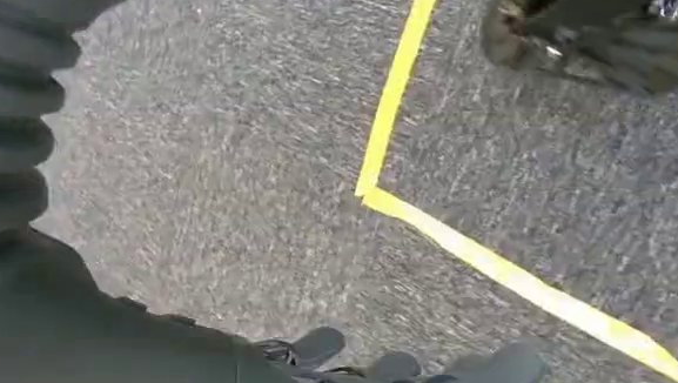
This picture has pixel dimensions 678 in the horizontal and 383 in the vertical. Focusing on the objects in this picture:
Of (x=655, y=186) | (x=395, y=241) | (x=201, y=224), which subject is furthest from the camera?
(x=201, y=224)

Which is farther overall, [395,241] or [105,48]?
[105,48]

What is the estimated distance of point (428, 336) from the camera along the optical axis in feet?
1.704

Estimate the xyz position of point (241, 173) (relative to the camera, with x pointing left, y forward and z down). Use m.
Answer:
(0.132, 0.722, -0.024)

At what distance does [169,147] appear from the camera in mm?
840

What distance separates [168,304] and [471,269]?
53.8 centimetres

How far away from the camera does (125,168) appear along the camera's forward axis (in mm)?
928

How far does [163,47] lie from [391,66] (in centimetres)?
45.4

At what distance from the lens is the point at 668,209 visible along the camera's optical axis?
1.249ft

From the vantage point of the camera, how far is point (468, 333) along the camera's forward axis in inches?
19.28

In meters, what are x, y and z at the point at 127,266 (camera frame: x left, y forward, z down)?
(0.366, 0.915, 0.132)

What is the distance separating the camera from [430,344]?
51.7cm

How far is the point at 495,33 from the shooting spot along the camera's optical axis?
1.590 feet

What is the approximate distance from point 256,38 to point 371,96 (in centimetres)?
21.9

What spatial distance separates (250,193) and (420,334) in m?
0.312

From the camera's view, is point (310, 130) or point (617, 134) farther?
point (310, 130)

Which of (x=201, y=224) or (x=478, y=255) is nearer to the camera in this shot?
(x=478, y=255)

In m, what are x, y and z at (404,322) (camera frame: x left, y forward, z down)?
(-0.072, 0.539, 0.142)

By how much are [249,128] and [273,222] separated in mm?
136

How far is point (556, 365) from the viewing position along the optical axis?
432 mm

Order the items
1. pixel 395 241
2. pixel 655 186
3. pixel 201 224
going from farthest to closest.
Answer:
pixel 201 224
pixel 395 241
pixel 655 186

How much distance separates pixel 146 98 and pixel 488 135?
2.033ft

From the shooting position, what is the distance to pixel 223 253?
29.27 inches
